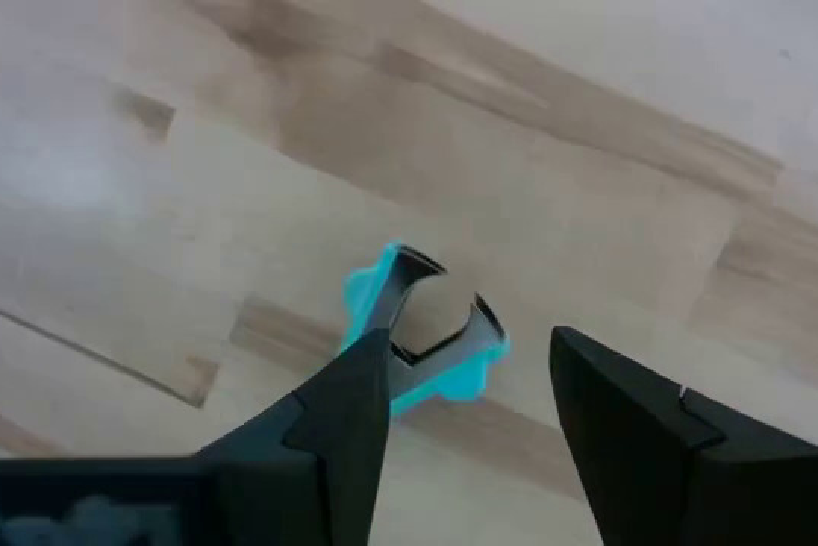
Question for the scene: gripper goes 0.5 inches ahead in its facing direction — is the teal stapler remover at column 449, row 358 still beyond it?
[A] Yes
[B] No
A
